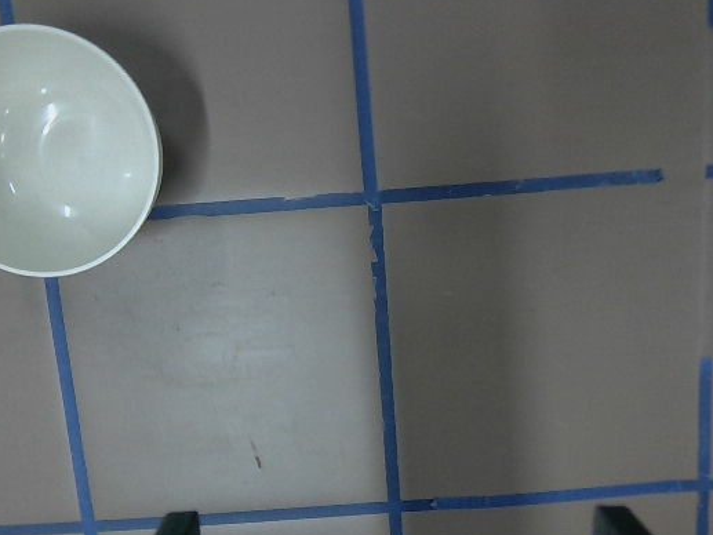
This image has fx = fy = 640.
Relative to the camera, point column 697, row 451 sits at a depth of 49.0 centimeters.
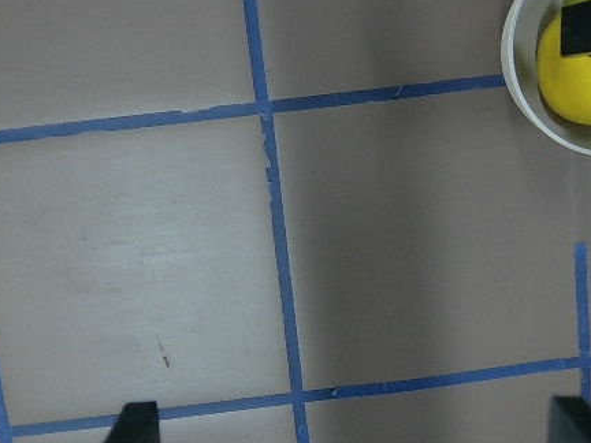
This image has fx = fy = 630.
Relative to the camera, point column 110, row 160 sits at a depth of 48.3 centimeters.
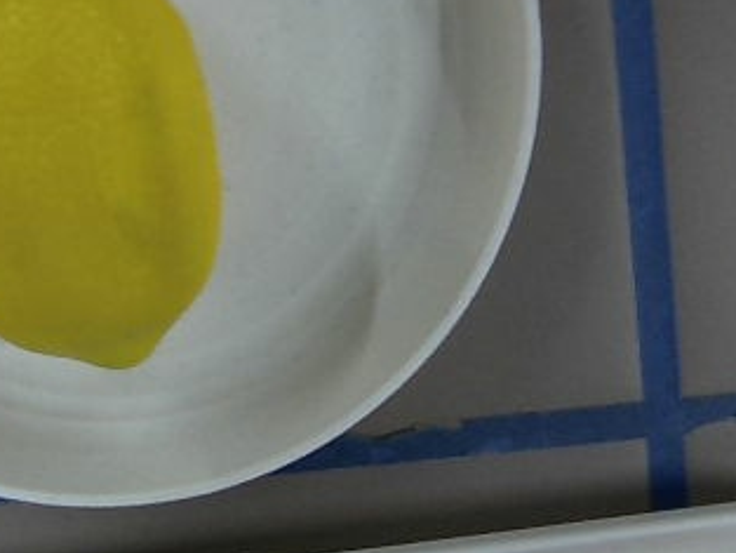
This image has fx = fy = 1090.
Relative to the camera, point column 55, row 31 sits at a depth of 19.2 centimeters.
